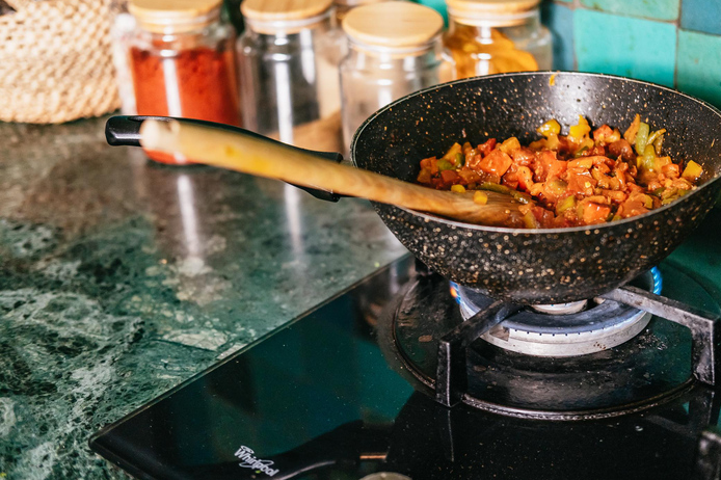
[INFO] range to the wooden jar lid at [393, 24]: 111.1 centimeters
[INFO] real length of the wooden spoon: 24.1 centimeters
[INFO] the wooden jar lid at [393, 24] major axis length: 9.1 centimeters
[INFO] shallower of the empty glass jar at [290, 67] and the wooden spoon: the wooden spoon
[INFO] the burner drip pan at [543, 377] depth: 85.4 centimeters
